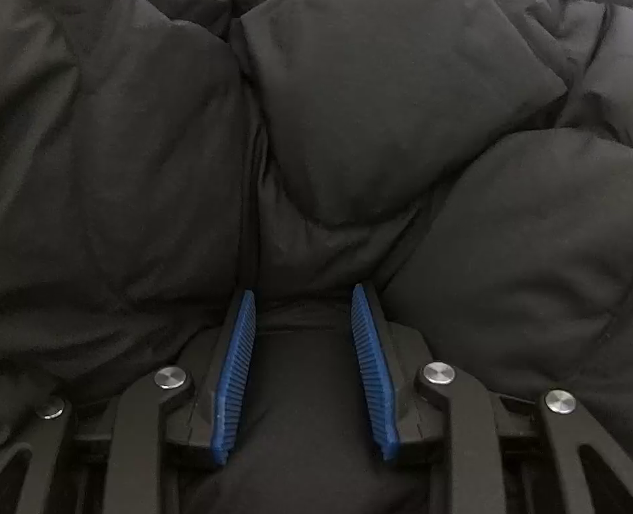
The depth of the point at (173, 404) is 2.7 in.
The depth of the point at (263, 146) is 4.9 in.
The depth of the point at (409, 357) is 3.4 in.
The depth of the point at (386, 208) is 4.9 in.
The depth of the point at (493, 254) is 4.1 in.
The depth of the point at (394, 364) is 3.2 in.
